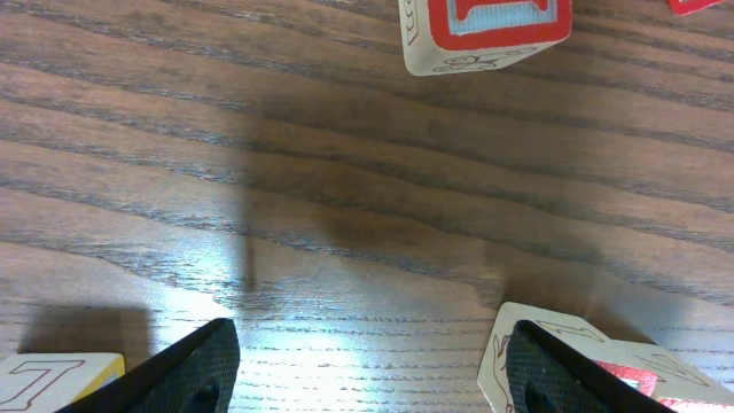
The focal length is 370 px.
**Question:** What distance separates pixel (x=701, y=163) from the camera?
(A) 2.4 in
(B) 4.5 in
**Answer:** B

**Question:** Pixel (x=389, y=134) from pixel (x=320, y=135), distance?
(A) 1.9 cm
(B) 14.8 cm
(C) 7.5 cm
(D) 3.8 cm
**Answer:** A

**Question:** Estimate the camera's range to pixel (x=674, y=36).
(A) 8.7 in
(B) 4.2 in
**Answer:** B

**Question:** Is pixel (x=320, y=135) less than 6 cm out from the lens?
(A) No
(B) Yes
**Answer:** A

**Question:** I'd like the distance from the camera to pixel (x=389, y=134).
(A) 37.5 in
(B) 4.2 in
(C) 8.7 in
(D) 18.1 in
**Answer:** B

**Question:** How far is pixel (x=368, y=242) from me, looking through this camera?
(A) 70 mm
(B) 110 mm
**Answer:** B

